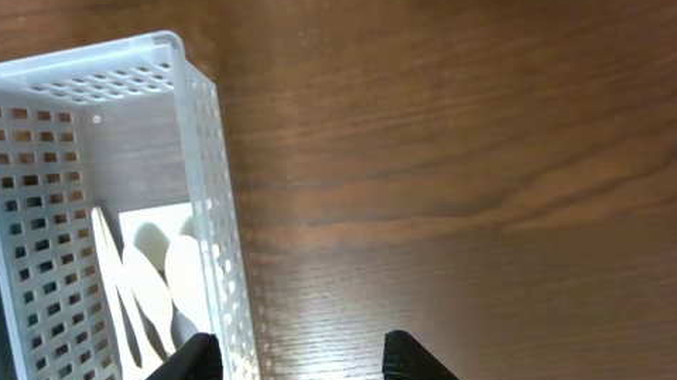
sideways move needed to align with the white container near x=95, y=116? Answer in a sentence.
The left/right displacement of the white container near x=95, y=116 relative to the tool tip is 14.2 centimetres left.

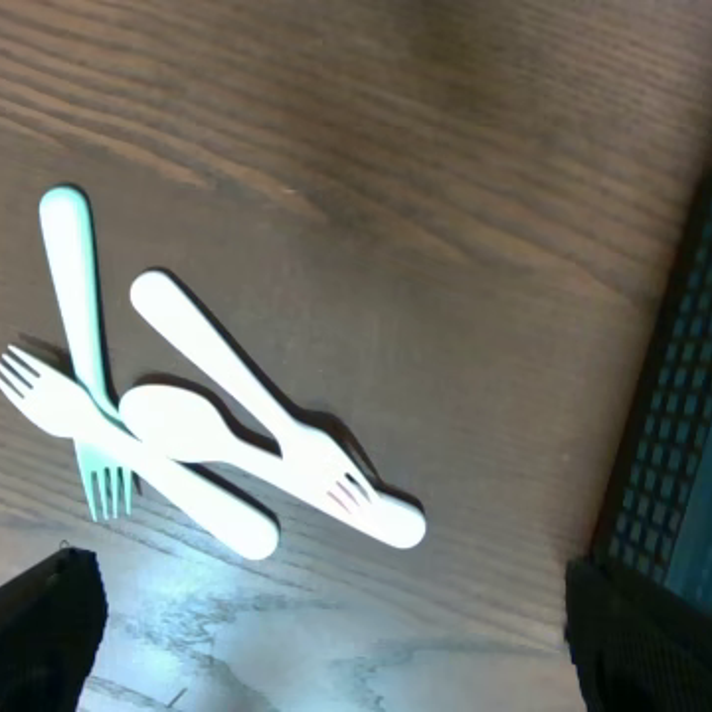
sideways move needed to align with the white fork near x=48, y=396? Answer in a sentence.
The left/right displacement of the white fork near x=48, y=396 relative to the tool tip is 13.0 centimetres left.

